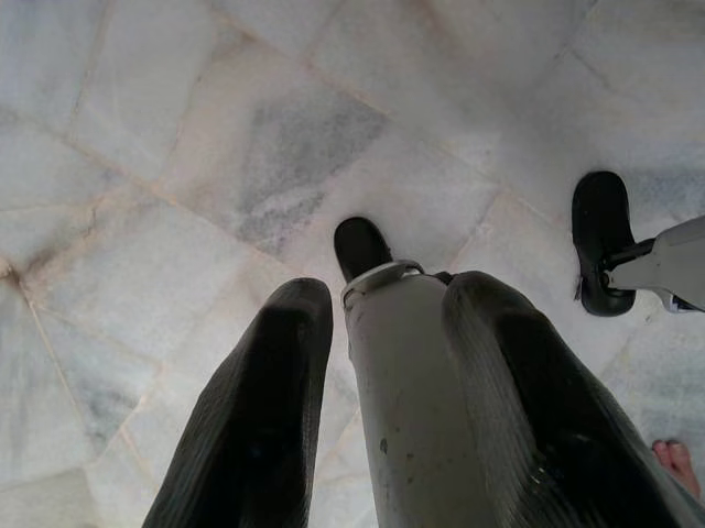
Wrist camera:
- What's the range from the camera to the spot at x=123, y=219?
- Roughly 650 millimetres.
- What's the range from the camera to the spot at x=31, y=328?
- Roughly 682 millimetres.
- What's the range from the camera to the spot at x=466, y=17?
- Roughly 592 millimetres.
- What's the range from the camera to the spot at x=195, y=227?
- Roughly 646 millimetres.
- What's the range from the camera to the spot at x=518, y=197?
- Roughly 625 millimetres.
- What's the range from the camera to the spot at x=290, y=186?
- Roughly 631 millimetres.
